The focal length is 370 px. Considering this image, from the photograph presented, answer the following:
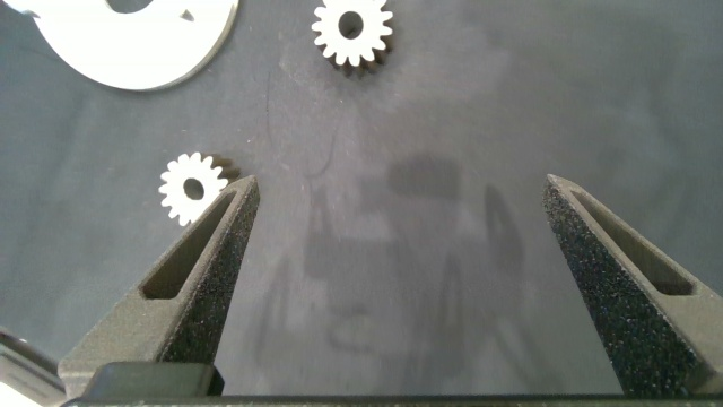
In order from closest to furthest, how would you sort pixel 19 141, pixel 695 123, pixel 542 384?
pixel 695 123 → pixel 542 384 → pixel 19 141

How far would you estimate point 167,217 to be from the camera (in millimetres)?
244

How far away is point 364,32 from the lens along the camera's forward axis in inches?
8.21

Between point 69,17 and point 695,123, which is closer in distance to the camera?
point 695,123

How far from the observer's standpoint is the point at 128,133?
9.51 inches

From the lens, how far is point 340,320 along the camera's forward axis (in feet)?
0.786

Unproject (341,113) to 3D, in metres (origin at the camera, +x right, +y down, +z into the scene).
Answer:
(-0.015, -0.055, 0.225)

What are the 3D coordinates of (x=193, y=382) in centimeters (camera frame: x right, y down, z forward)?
(-2.8, 2.9, 6.0)

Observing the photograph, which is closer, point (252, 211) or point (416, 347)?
point (252, 211)

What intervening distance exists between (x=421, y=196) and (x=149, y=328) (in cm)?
17.5

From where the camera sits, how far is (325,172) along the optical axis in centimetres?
23.0

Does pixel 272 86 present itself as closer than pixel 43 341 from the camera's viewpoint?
Yes

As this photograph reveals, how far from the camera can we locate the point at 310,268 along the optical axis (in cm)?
23.8

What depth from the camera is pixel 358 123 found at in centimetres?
22.5

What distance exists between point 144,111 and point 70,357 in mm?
216

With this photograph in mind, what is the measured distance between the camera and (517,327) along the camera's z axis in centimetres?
22.7

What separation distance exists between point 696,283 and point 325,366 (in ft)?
0.699

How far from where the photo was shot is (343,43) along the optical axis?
210 mm

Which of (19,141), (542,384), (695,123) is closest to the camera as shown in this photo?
(695,123)

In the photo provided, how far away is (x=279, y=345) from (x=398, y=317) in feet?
0.272

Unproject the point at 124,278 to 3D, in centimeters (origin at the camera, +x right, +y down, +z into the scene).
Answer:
(-16.8, 5.2, 25.3)

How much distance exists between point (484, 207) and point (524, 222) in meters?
0.026

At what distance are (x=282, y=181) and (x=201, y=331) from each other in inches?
6.25
